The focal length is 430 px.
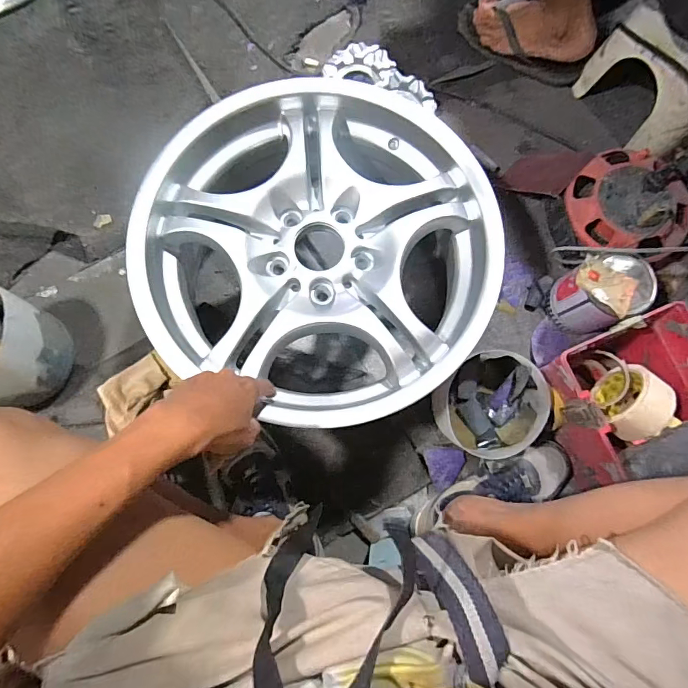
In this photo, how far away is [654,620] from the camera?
0.338m

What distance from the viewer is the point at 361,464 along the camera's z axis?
68.0cm

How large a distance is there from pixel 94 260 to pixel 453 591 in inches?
29.33

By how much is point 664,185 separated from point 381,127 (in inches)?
18.48

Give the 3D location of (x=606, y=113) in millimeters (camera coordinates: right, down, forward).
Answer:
(511, -448, 828)

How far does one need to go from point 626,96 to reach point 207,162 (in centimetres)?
77.5

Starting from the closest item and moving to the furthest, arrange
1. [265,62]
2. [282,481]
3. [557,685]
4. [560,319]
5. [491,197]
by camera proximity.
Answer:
[557,685], [491,197], [282,481], [560,319], [265,62]

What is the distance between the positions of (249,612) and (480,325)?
1.250 ft

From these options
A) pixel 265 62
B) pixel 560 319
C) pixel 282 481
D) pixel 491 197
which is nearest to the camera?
pixel 491 197

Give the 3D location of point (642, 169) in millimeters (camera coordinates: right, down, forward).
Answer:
(477, -279, 680)

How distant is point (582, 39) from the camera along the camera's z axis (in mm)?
738

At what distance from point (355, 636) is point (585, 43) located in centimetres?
94.9

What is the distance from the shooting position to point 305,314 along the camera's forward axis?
1.744ft

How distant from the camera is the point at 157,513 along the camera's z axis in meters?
0.393

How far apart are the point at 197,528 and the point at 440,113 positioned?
0.791 metres

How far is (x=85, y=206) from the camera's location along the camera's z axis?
0.776m

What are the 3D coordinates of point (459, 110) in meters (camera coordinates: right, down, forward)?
(0.217, -0.438, 0.803)

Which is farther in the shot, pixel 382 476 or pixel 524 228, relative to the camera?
pixel 524 228

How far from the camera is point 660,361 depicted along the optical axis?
639 millimetres

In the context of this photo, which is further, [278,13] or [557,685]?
[278,13]

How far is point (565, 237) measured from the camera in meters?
0.711

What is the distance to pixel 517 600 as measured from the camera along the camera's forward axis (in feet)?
1.282

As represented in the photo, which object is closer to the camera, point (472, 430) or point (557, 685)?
point (557, 685)
